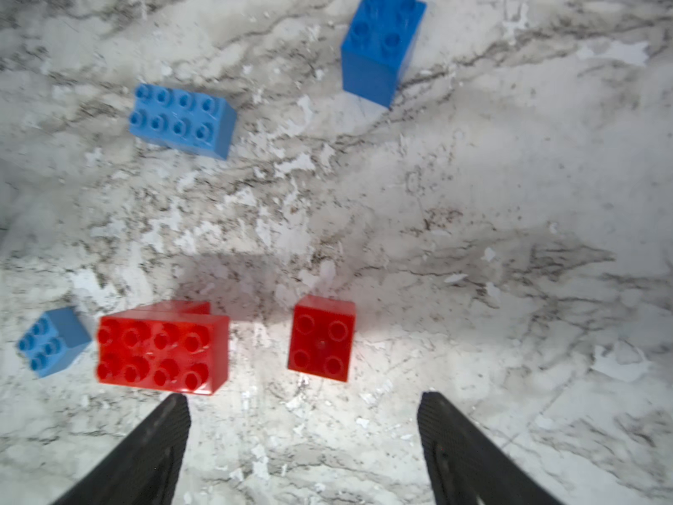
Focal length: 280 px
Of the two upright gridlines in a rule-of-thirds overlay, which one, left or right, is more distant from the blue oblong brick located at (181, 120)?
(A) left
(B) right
(B) right
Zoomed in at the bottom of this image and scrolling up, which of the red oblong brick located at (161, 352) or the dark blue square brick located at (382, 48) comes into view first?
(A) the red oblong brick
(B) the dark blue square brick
(A) the red oblong brick
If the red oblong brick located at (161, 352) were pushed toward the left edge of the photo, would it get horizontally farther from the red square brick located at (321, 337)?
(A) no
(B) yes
(B) yes
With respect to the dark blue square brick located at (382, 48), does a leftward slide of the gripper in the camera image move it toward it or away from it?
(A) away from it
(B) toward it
(A) away from it
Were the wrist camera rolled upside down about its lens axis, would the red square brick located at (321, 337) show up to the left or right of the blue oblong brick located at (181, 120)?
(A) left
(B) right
(A) left
